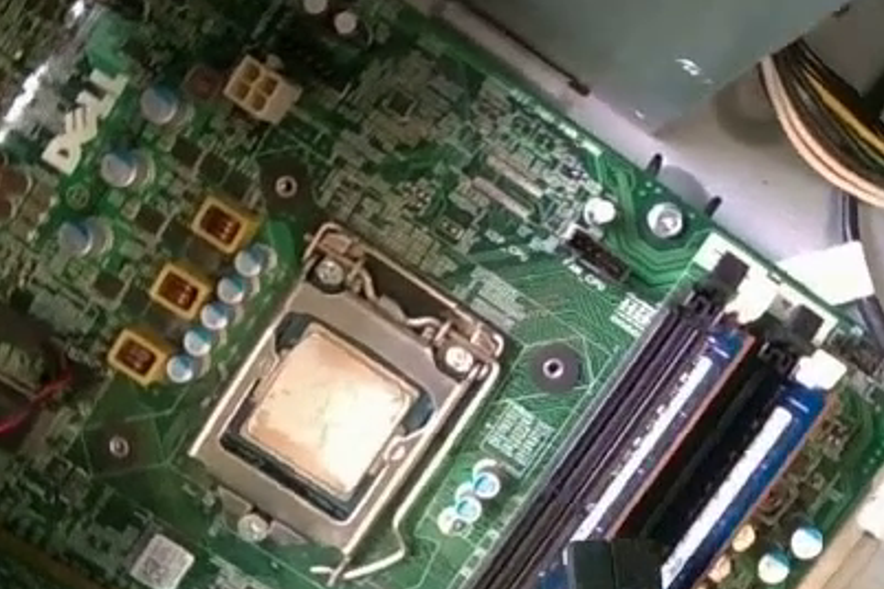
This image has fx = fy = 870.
### How wide do my fingers need to spread to hold the processor socket located at column 348, row 403 in inches? Number only.
2.0

### Checking: how far is the motherboard located at column 260, row 332 from the processor socket located at column 348, row 403 in inches? Number only.
1.0

